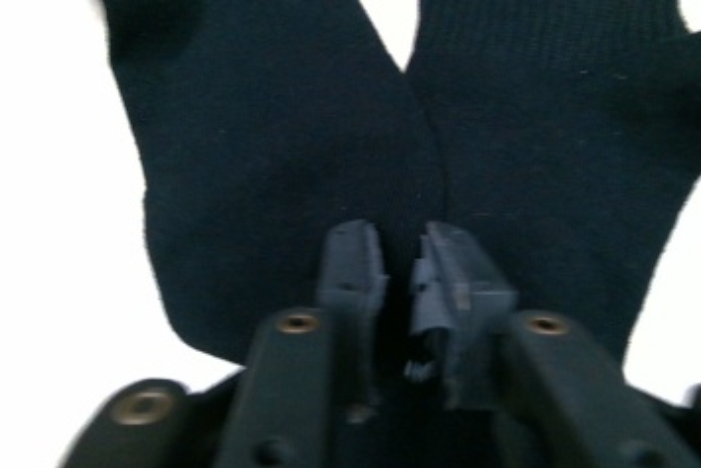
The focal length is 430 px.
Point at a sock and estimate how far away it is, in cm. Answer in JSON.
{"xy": [281, 133], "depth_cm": 11.3}
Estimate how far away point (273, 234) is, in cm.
10.8
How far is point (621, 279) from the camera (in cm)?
9.7
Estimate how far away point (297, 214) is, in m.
0.109
